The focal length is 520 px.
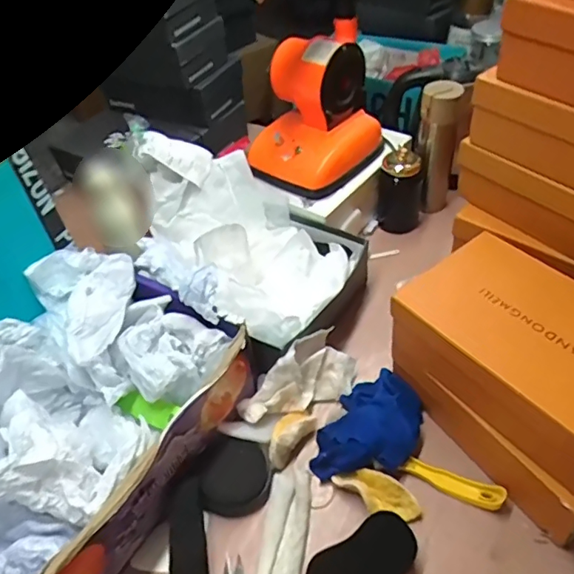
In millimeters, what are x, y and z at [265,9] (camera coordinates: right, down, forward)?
(-74, -936, 1771)

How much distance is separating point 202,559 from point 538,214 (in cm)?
57.2

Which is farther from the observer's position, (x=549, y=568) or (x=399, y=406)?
(x=399, y=406)

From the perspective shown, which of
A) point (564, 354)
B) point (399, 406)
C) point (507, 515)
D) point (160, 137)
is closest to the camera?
point (564, 354)

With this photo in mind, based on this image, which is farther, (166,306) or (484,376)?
(166,306)

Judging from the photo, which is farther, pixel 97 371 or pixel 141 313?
pixel 141 313

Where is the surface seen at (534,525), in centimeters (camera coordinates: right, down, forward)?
(28.1, 27.1, 59.5)

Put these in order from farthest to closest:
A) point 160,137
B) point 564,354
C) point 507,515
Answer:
1. point 160,137
2. point 507,515
3. point 564,354

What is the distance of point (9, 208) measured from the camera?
634 mm

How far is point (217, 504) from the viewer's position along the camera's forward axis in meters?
0.635

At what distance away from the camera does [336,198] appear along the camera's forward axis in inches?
34.31

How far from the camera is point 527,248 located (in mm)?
675

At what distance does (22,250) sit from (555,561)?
720 millimetres

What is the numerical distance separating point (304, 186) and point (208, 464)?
45.4 cm

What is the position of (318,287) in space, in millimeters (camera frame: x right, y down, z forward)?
(44, 1, 735)

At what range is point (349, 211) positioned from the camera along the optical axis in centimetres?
90.5

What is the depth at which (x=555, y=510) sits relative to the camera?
1.803ft

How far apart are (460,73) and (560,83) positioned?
0.386 m

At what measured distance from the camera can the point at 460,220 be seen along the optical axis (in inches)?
28.16

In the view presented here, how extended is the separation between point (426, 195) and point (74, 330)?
2.178 ft

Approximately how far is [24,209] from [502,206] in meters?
0.604

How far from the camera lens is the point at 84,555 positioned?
514 mm

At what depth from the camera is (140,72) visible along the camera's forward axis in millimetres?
1048
